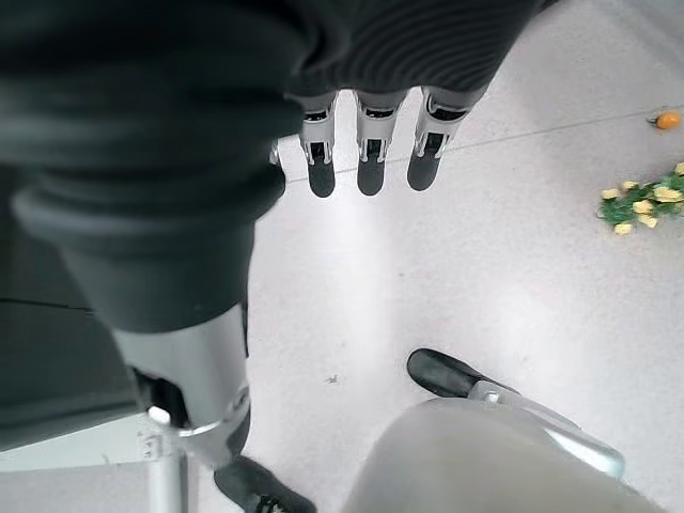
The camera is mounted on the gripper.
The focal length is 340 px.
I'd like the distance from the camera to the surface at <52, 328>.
roughly 357 mm

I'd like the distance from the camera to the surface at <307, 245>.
roughly 655 mm

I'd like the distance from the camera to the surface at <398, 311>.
roughly 599 mm

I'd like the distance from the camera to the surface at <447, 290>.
roughly 593 mm

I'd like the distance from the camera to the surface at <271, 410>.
roughly 601 mm

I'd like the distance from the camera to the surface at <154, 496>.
roughly 590 mm

